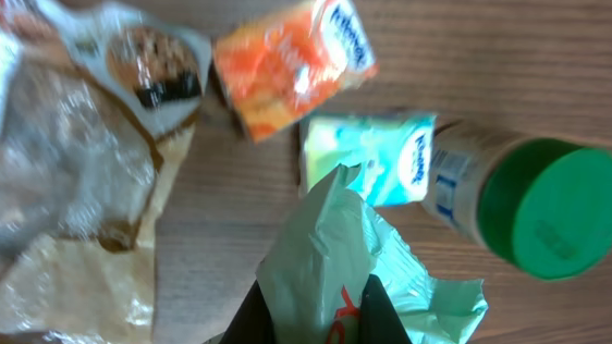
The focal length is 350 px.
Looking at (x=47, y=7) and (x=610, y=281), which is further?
(x=610, y=281)

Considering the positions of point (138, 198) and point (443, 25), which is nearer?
point (138, 198)

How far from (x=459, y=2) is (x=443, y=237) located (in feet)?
0.51

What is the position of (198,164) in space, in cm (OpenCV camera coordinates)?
(-6.1, -0.4, 19.8)

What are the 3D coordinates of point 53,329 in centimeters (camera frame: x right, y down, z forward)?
(-12.8, 8.0, 17.3)

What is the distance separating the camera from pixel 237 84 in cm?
16.8

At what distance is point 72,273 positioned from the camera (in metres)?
0.18

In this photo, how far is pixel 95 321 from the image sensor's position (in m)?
0.18

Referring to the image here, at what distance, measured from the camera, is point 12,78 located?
0.456ft

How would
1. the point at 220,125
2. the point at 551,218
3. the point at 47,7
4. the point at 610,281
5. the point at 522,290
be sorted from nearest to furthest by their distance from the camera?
the point at 47,7 < the point at 551,218 < the point at 220,125 < the point at 522,290 < the point at 610,281

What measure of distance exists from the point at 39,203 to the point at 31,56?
0.218 ft

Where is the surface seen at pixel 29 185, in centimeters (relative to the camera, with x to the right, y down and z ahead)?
(-12.4, 0.6, 15.3)

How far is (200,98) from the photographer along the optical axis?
0.566 feet

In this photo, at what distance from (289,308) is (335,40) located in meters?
0.13

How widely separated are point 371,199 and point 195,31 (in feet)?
0.43

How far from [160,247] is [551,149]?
0.682 feet

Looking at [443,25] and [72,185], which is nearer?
[72,185]

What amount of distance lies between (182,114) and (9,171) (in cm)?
7.7

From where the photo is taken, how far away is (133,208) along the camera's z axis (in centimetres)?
18.0

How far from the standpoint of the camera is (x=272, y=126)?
174mm

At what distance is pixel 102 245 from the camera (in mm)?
184

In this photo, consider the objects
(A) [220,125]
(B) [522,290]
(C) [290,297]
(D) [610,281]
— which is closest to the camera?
(C) [290,297]

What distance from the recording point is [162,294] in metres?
0.21
